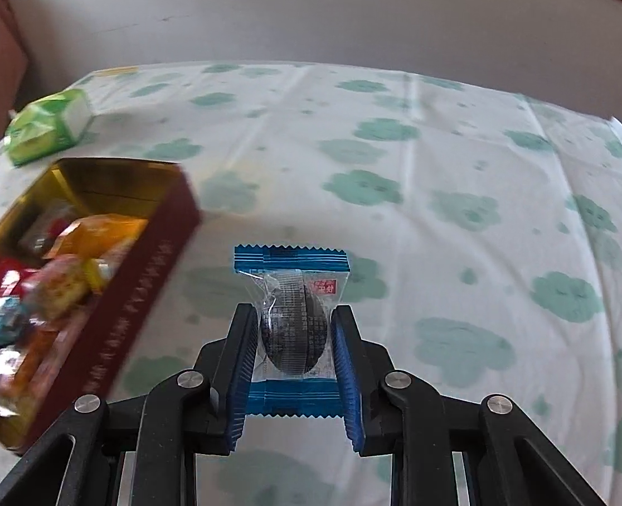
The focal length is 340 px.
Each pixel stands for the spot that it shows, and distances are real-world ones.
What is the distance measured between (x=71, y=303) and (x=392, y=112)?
1.235ft

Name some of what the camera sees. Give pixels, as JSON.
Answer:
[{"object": "clear snack packet", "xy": [291, 330]}]

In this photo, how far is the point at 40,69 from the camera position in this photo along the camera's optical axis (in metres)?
1.465

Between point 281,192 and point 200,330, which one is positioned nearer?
point 200,330

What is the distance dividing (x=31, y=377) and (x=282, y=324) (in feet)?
0.641

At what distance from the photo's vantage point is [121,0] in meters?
1.046

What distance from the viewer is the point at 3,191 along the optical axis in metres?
0.337

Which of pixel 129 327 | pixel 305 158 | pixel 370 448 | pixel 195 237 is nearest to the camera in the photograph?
pixel 370 448

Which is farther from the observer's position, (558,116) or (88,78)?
(88,78)

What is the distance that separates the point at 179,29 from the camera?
3.662 feet

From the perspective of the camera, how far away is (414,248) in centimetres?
24.6

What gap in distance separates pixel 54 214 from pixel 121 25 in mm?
1491

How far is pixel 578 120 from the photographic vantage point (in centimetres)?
37.2

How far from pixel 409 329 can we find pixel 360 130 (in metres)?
0.228

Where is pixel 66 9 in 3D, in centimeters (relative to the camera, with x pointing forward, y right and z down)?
(111.0, -127.8, -125.4)

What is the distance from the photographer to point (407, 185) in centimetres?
29.0

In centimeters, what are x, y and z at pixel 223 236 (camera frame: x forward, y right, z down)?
(26.3, -6.8, -1.2)

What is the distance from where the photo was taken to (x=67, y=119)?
362 mm
